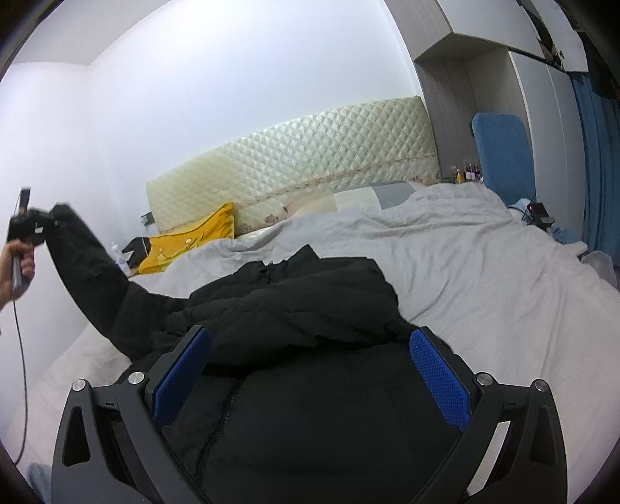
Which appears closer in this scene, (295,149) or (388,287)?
(388,287)

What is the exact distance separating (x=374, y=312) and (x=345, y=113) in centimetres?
110.5

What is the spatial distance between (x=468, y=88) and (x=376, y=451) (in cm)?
166.1

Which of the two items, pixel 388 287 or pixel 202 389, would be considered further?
pixel 388 287

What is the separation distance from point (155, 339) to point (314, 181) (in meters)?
1.050

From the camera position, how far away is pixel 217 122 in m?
1.157

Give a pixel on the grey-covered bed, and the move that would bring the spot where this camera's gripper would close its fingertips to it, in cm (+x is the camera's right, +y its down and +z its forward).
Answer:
[485, 279], offset (35.8, 0.6, 25.6)

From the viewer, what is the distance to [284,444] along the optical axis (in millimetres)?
170

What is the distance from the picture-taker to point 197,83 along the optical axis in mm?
1051

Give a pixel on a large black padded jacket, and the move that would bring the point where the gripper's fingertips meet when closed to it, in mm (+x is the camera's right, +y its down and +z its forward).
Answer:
(310, 311), offset (2, 34, 187)

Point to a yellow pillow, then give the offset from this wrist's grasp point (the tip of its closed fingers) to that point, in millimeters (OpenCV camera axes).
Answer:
[189,240], offset (-633, -132, 1021)

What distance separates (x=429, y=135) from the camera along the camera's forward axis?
3.444ft

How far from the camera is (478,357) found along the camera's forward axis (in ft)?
0.768

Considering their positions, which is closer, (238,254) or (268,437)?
(268,437)

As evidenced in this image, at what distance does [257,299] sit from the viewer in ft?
1.197

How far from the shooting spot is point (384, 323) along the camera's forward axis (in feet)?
0.959

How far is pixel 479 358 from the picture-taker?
0.758ft

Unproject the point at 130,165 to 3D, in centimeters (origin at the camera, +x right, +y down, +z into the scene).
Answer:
(-129.2, -67.1, 126.7)

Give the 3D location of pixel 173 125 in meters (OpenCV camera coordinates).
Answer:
(-0.861, -0.845, 1.159)

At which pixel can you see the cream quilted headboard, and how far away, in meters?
[295,163], 1.171 meters

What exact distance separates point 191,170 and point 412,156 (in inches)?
48.86
